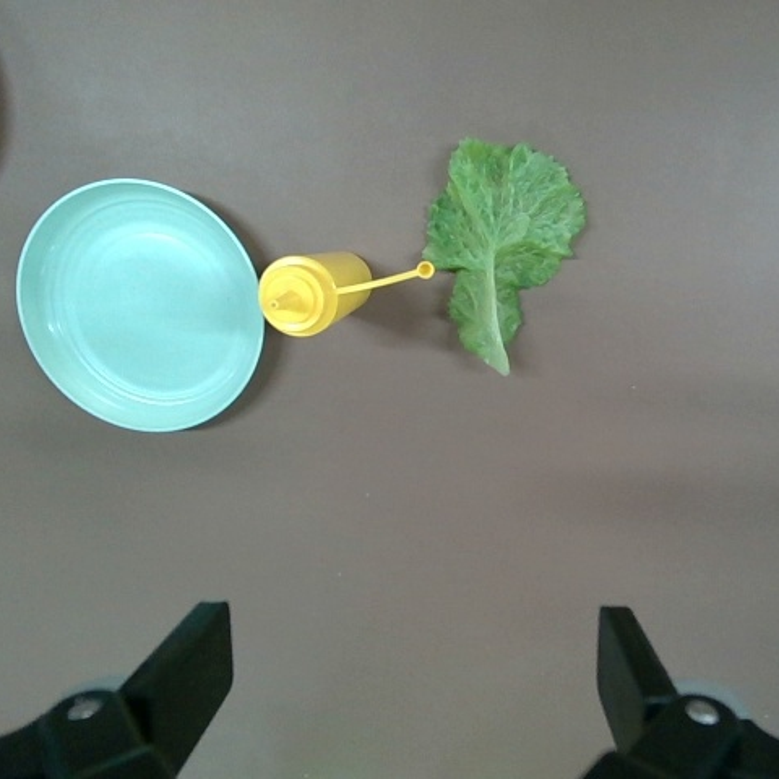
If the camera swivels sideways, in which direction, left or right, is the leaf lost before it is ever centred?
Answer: left
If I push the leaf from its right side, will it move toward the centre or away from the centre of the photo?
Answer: toward the centre
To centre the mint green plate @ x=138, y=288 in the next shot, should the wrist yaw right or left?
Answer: left
